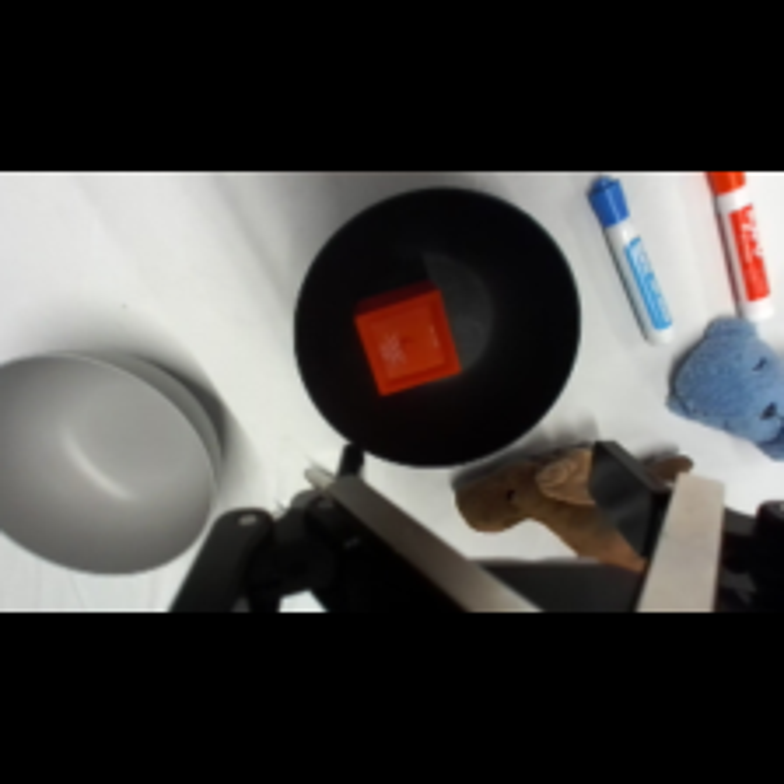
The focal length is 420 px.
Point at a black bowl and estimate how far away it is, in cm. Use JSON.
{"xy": [509, 292], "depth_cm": 29.4}
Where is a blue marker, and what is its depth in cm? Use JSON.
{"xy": [607, 197], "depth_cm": 27.1}
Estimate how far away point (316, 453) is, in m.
0.353
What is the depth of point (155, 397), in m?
0.334
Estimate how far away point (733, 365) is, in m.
0.290
